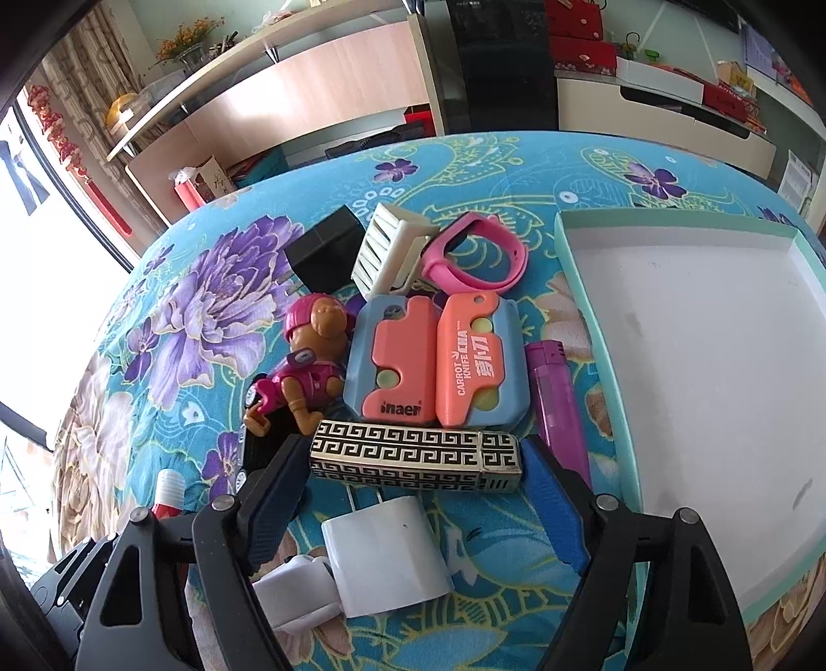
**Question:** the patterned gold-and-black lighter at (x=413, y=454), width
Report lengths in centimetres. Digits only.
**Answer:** 2.3

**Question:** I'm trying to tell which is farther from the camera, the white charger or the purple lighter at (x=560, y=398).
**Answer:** purple lighter

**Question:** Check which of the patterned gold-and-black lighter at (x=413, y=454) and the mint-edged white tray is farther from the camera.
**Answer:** mint-edged white tray

